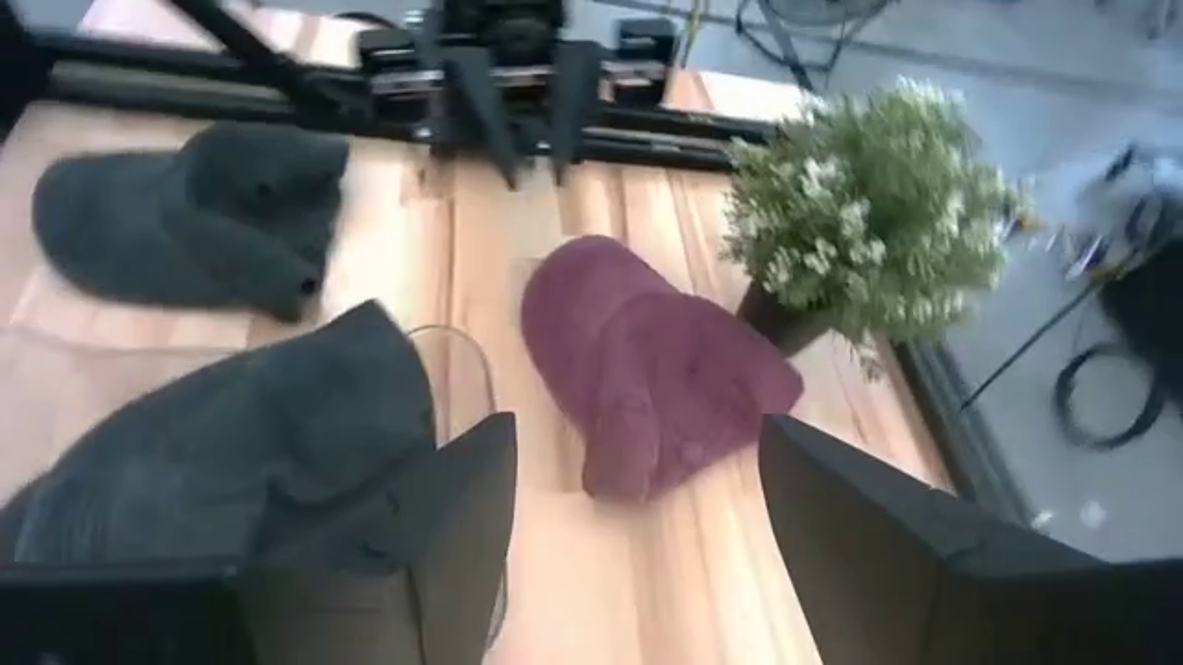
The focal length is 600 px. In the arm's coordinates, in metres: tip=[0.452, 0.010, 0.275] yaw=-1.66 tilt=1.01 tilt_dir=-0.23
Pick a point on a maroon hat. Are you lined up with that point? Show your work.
Maroon hat: pixel (646, 370)
Spot straight below the gripper: below the picture
Gap right in the picture ≈ 0.085 m
Gap up in the picture ≈ 0.177 m
Picture right, in the arm's axes = (cos(yaw), sin(yaw)) = (cos(-1.66), sin(-1.66)) = (-0.089, -0.996)
Picture up, in the arm's axes = (-sin(yaw), cos(yaw)) = (0.996, -0.089)
Move = gap right × picture right + gap up × picture up = 0.085 × (-0.089, -0.996) + 0.177 × (0.996, -0.089) = (0.169, -0.100) m
New position = tip + move = (0.452, 0.010) + (0.169, -0.100) = (0.621, -0.090) m
Distance to move = √(0.169² + (-0.100)²) = 0.196 m
Lined up (within 0.02 m)? 0.196 ≥ 0.02, so no
